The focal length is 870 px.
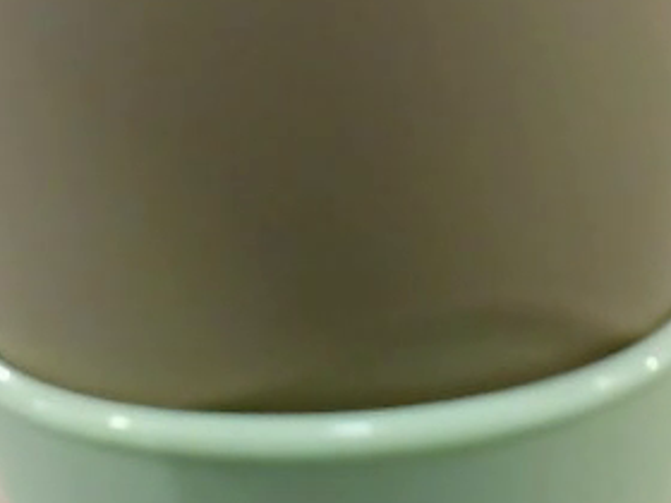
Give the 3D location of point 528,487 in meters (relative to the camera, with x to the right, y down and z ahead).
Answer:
(0.014, 0.017, 0.061)

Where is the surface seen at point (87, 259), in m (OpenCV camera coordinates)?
(-0.017, 0.000, 0.058)

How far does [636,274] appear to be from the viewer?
0.209ft

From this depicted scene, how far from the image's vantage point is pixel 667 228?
0.214 feet

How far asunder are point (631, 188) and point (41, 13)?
0.137ft

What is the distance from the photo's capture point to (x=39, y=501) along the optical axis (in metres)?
0.068

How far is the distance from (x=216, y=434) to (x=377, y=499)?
0.47 inches

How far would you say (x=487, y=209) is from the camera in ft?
0.184

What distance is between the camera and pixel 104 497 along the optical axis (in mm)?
63

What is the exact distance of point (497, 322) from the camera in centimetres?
5.9

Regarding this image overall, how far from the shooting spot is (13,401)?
0.210ft

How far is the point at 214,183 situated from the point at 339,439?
0.019 meters

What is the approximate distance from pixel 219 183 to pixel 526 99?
2.0cm

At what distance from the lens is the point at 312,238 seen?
5.5 cm

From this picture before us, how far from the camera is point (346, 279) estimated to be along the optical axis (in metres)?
0.056

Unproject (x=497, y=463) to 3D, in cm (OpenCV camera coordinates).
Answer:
(1.1, 1.5, 5.9)
